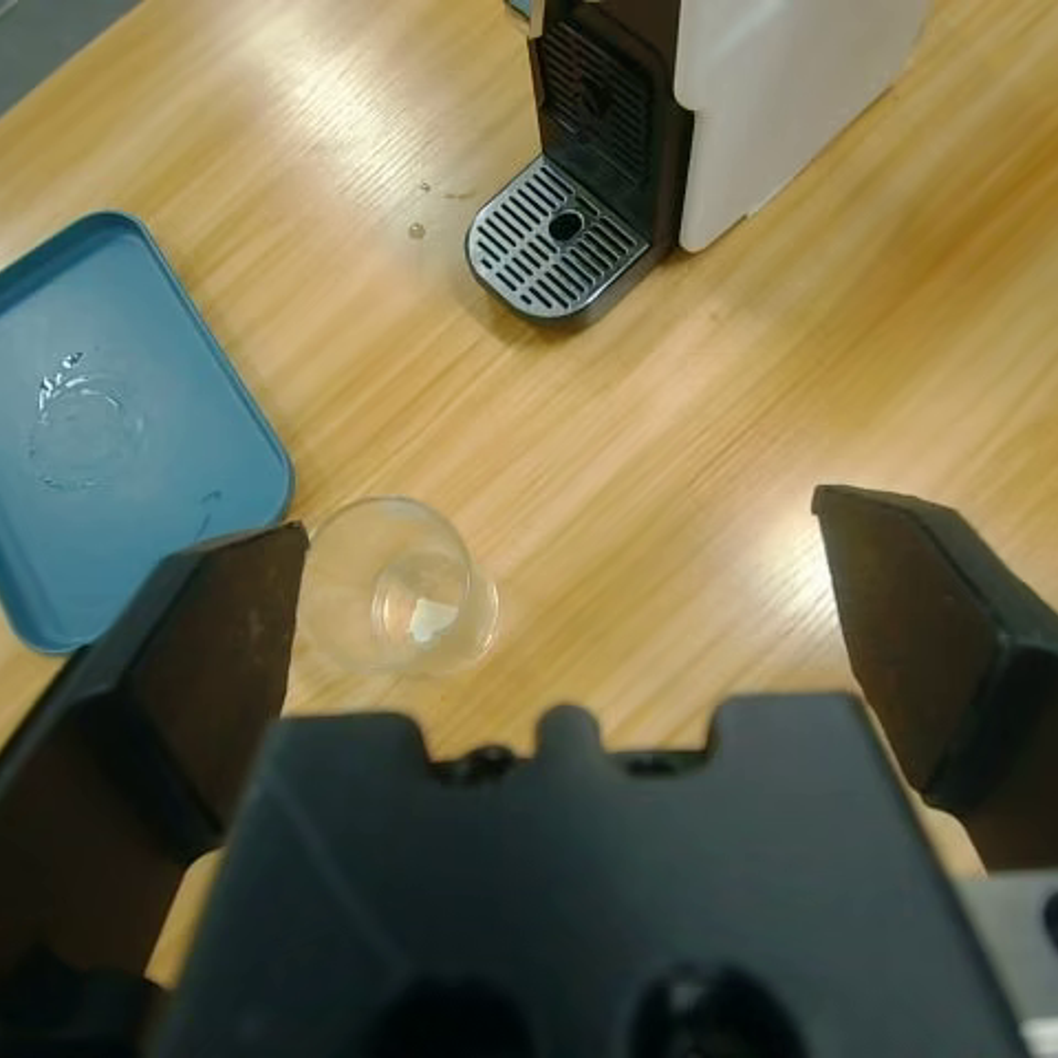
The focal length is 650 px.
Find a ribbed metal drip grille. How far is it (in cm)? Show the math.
Location: (543, 274)
Edge pixels: (500, 294), (595, 199)
Size in the image = √((595 − 500)² + (294 − 199)²) = 134 px
Actual size ≈ 7.3 cm
Depth = focal length × actual size / size in the image = 650 × 7.3 / 134 = 35.4 cm
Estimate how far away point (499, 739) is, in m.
0.32
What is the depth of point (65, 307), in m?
0.39
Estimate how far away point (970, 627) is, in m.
0.08
